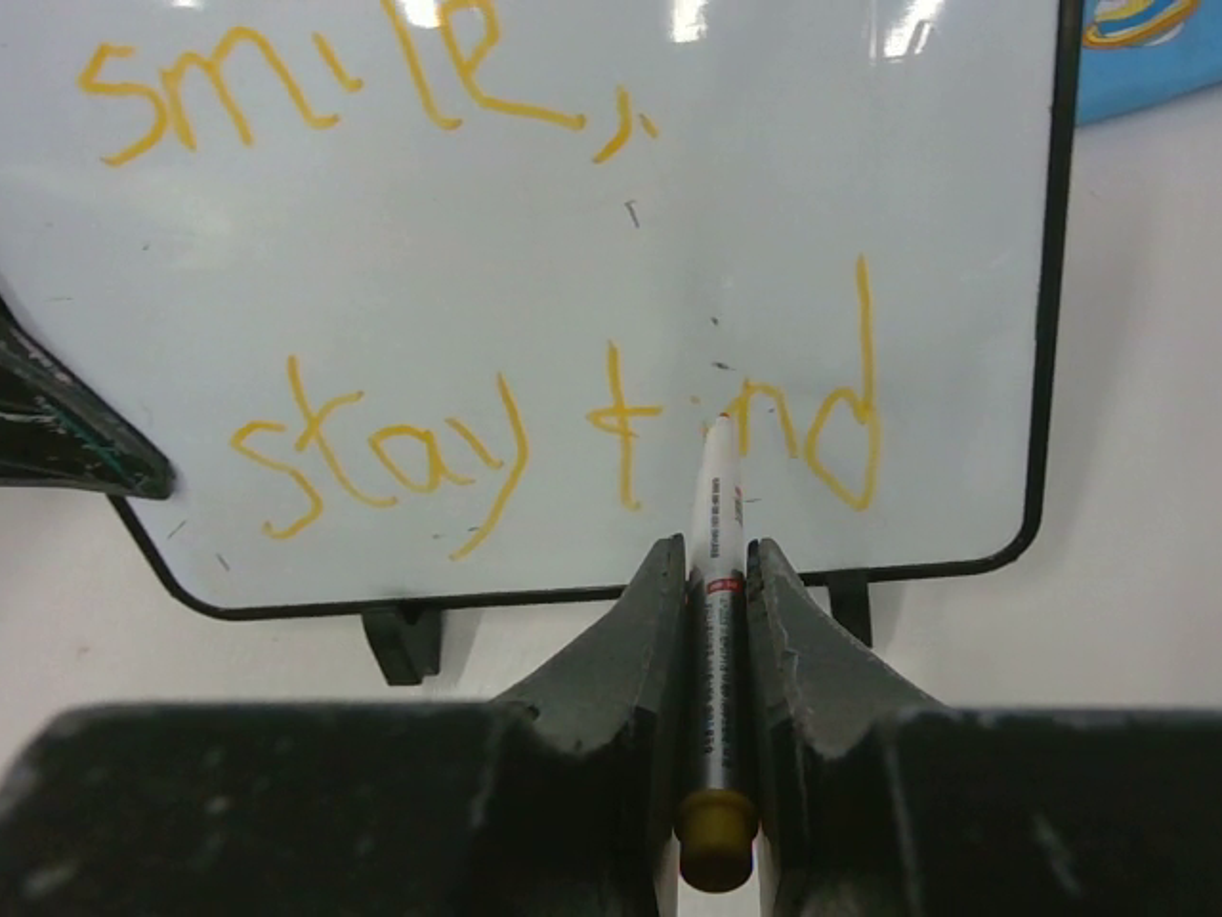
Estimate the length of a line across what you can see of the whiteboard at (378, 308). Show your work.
Real size ≈ 30.0 cm
Edges: (10, 308), (1053, 308)
Size in pixels = 1053 - 10 = 1043 px
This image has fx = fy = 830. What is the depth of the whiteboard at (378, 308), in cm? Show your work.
Distance = focal length × real size / size in pixels = 830 × 30.0 / 1043 = 23.9 cm
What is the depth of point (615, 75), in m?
0.201
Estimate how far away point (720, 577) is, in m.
0.132
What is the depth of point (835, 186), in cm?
21.2
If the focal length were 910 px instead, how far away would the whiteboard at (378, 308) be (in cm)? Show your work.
Distance = focal length × real size / size in pixels = 910 × 30.0 / 1043 = 26.2 cm
